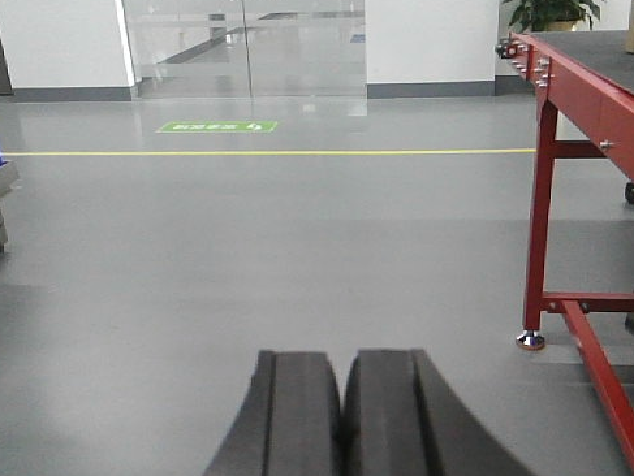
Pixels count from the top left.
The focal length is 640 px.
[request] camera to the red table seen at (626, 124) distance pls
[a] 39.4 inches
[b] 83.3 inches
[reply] a
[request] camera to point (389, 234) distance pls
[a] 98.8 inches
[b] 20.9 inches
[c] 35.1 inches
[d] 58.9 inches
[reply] a
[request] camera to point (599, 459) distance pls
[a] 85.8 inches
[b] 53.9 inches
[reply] b
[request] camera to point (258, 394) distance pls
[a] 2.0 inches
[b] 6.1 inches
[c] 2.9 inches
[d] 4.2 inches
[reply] d
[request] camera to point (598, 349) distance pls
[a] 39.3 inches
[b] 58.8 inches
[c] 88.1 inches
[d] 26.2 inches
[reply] b
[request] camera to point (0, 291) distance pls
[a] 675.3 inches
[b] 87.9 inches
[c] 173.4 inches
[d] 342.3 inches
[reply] b
